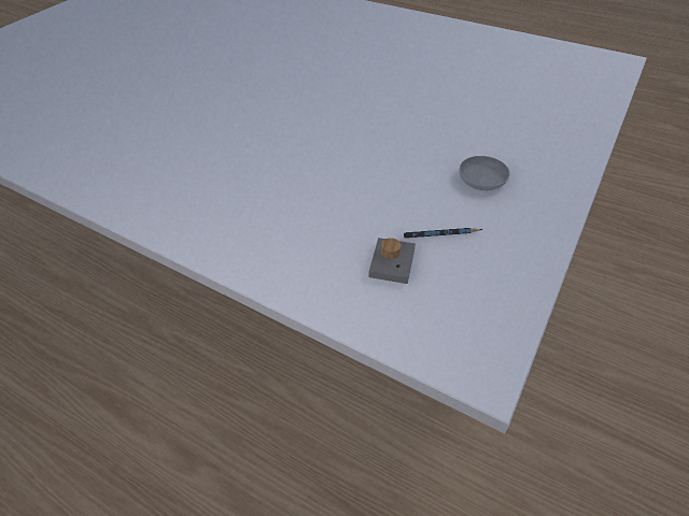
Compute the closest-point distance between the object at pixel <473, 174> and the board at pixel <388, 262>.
19.0 cm
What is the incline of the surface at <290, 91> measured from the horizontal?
0 deg
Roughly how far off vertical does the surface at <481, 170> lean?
89 deg
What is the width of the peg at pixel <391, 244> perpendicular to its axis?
3.1 cm
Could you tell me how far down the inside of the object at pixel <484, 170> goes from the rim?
1.5 cm
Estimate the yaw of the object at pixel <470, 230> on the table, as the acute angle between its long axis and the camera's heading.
86 deg
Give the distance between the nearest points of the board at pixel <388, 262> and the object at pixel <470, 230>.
2.0 cm
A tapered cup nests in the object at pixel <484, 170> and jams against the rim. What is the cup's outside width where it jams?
9.0 cm
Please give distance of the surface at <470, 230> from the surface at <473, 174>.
16.0 cm
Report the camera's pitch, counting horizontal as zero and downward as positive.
47 deg
